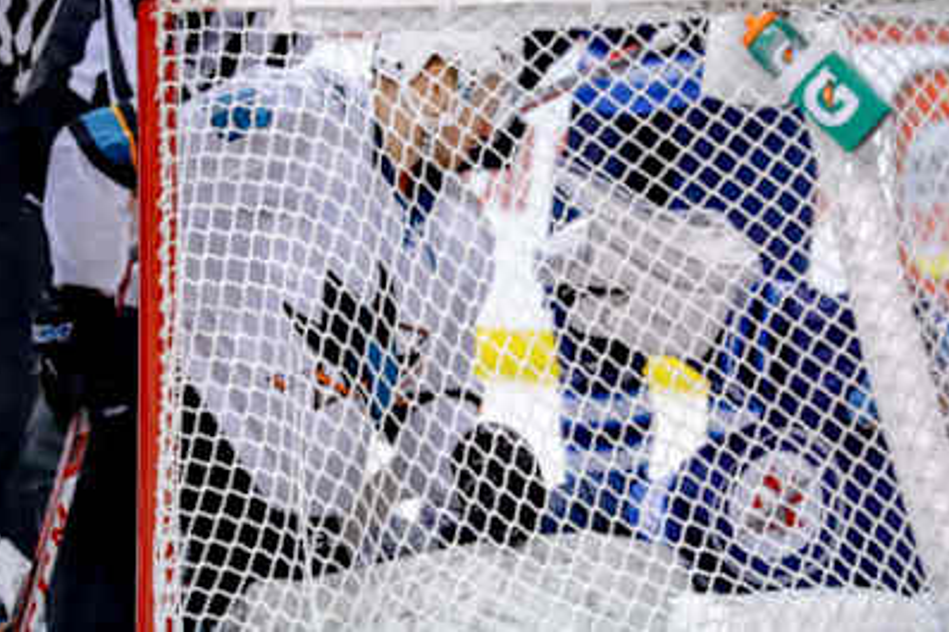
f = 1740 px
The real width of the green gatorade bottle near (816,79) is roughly 0.1 m.
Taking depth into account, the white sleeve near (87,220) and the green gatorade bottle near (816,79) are 1.2 m apart.
